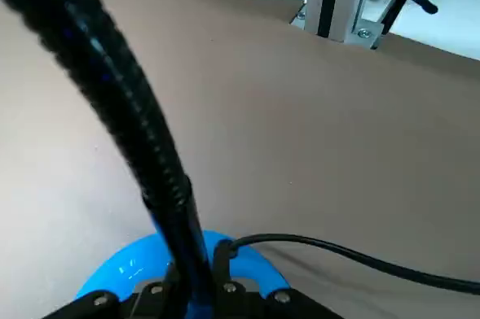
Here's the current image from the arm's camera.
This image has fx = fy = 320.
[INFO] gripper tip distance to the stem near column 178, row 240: 0.074 m.
